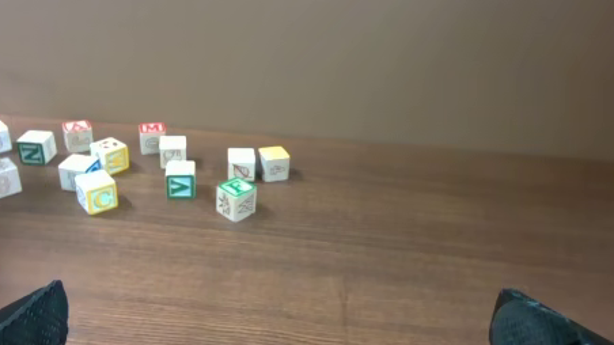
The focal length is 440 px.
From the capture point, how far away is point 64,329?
0.307 ft

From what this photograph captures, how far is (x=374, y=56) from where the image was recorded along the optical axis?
59.2 centimetres

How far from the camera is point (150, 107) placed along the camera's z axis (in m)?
0.613

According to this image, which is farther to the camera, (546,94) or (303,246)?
(546,94)

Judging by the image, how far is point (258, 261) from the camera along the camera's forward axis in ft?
1.283

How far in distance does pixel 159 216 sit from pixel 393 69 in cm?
36.4

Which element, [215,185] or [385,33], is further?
[385,33]

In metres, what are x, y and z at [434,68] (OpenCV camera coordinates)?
(0.172, -0.142, 0.604)

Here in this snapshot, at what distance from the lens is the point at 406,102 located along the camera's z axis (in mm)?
626

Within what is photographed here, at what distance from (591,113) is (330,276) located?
0.495 metres

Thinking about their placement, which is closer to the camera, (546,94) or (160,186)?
(160,186)

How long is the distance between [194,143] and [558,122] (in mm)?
517

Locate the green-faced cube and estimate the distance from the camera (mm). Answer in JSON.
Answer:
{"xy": [182, 181], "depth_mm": 457}

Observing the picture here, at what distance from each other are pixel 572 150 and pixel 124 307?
645 millimetres

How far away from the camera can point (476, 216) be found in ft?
1.633

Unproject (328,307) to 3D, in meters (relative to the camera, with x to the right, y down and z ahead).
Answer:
(0.016, 0.105, 0.353)

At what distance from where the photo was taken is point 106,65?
1.907 ft

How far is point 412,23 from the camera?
57.3cm
